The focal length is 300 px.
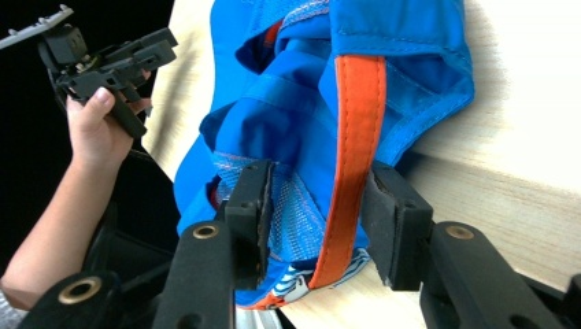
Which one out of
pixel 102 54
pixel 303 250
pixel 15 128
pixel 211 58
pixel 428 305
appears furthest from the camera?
pixel 15 128

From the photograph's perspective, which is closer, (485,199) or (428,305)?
(428,305)

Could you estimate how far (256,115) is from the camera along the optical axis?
146 millimetres

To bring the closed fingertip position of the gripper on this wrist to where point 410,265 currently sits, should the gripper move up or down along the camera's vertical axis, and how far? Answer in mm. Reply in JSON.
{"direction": "down", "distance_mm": 18}

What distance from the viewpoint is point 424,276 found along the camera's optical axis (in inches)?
2.74

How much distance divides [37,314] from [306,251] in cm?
9.9

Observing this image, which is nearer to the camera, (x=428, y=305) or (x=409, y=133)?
(x=428, y=305)

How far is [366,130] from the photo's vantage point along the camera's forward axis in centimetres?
8.2

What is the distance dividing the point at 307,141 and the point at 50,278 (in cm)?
46.0

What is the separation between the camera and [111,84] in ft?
1.09

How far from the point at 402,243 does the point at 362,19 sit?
0.07 metres

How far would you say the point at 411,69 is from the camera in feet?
0.34

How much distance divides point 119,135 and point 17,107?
32.80 inches

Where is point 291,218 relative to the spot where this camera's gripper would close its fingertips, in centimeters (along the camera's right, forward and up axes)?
(-0.8, 3.3, -2.0)

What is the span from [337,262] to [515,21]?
0.338 ft

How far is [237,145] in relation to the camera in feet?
0.49

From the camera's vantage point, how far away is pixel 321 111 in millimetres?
148

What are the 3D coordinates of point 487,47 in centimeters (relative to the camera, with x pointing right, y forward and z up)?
(7.0, 10.5, 4.2)

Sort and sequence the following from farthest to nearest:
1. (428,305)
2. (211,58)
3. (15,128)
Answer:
(15,128) → (211,58) → (428,305)

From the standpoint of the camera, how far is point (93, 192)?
0.41 m

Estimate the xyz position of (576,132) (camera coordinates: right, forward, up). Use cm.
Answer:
(8.0, 8.3, 0.9)

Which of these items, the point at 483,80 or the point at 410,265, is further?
the point at 483,80

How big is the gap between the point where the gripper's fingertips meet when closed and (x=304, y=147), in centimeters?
4.4

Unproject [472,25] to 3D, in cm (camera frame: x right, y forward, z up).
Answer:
(6.8, 11.0, 5.2)

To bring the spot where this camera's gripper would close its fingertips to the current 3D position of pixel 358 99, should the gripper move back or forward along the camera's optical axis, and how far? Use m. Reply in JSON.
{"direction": "back", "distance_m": 0.020}

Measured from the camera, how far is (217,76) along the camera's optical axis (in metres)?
0.28
